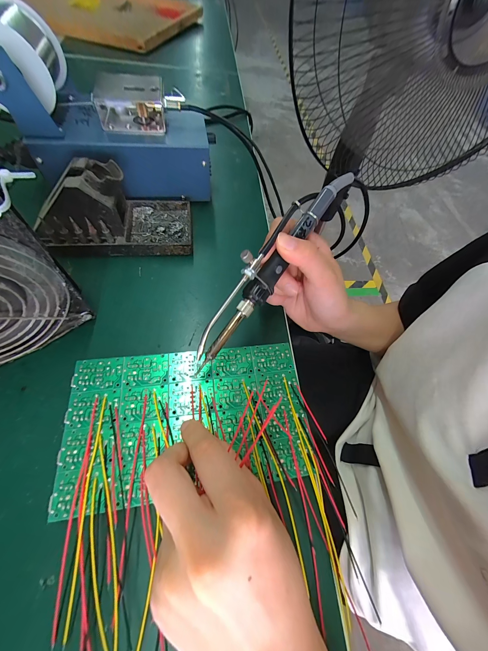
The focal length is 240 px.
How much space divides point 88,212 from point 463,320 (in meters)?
0.357

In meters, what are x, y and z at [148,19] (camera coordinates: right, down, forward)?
(-0.301, -0.966, 0.768)

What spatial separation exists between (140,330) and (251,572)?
186mm

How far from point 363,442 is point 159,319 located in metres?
0.289

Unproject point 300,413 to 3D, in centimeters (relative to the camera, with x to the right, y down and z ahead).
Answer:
(4.4, 6.9, 19.1)

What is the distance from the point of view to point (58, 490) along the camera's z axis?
0.501ft

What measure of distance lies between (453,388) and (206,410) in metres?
0.207

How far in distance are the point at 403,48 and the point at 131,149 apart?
1.031 ft

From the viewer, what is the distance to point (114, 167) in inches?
9.07

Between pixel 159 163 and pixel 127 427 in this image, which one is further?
pixel 159 163

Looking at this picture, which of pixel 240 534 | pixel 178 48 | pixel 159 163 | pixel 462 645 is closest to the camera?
pixel 240 534

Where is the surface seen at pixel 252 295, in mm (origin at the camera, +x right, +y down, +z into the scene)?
(7, -23, 184)

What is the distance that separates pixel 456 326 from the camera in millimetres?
220

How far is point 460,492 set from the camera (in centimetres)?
17.5

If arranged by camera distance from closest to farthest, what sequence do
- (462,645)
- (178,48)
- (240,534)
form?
(240,534) → (462,645) → (178,48)

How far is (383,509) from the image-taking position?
0.259m

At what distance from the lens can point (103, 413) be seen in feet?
0.579

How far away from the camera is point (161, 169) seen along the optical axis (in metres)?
0.273

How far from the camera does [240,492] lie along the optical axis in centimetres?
11.2

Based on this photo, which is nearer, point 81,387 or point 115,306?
point 81,387

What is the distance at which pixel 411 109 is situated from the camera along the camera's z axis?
15.01 inches

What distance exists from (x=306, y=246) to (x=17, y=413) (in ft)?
0.818

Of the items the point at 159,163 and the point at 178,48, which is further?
the point at 178,48
